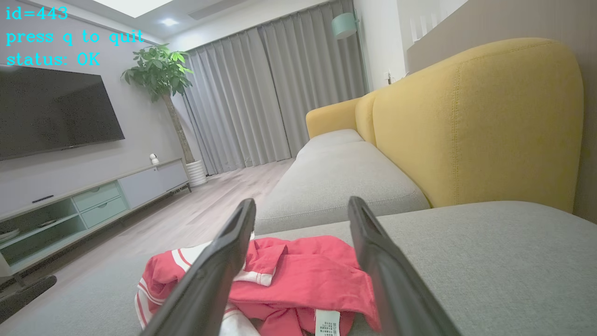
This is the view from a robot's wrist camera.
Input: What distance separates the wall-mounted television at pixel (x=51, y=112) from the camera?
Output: 6.4 ft
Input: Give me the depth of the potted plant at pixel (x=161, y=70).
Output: 9.9 ft
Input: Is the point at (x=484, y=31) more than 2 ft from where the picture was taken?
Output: Yes
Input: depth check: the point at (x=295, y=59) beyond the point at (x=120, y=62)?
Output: Yes
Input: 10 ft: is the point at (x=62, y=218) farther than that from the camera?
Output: No
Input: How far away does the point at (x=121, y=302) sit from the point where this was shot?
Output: 1.3 ft
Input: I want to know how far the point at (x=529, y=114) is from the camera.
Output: 1.6 ft
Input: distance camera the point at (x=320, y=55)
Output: 11.6 ft
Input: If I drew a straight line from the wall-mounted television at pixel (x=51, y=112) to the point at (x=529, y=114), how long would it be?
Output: 10.3 ft
